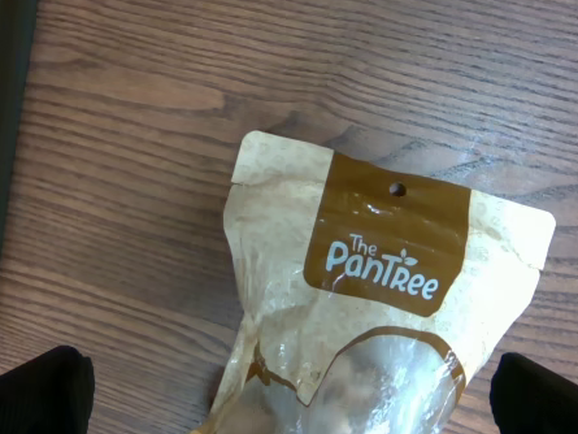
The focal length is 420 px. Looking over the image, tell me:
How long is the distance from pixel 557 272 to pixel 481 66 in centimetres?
10.7

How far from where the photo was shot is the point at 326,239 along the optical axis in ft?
0.599

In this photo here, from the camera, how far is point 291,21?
0.211 meters

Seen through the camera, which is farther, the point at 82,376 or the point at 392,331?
the point at 392,331

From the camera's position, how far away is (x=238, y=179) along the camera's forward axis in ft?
0.661

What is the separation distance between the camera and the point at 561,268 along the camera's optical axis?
20.6 cm

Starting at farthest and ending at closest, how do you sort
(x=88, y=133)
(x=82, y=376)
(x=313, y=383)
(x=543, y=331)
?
1. (x=88, y=133)
2. (x=543, y=331)
3. (x=313, y=383)
4. (x=82, y=376)

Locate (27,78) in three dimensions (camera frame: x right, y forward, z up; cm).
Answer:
(-14.5, 23.3, 7.7)

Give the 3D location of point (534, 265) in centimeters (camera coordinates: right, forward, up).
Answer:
(11.9, 20.3, -2.4)

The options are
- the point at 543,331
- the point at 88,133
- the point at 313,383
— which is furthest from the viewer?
the point at 88,133

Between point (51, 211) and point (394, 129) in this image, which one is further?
point (51, 211)

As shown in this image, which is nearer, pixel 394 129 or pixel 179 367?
pixel 394 129

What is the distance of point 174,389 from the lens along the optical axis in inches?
9.49

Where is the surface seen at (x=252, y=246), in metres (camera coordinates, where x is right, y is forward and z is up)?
(-0.016, 0.190, -0.013)

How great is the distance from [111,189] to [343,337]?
14.8cm

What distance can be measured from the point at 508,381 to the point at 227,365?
171 mm

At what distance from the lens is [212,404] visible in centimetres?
23.7

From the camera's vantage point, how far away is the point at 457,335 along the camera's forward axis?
20.0cm

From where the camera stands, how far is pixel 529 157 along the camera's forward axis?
0.665 feet

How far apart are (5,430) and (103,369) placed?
193mm

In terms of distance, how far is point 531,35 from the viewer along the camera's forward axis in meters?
0.197

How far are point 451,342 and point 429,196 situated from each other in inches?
2.77

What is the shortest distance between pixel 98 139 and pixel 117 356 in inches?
4.91
